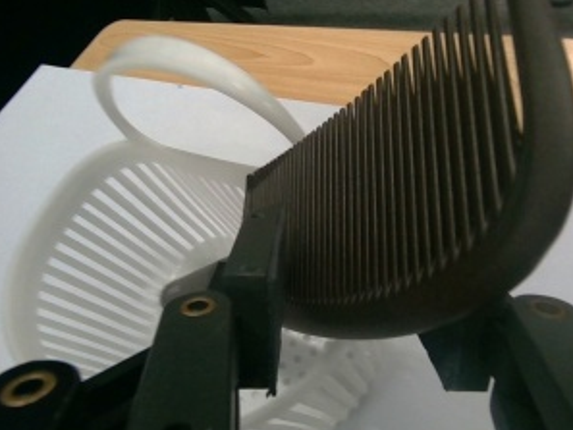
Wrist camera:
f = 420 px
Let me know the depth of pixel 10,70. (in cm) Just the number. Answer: 100.4
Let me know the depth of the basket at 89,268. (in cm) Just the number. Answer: 19.4
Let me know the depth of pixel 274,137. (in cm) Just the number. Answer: 29.1
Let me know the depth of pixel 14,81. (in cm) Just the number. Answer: 101.5
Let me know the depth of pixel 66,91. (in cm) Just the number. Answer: 40.8
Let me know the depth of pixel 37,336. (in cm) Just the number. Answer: 15.5
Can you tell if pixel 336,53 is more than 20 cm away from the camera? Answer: yes
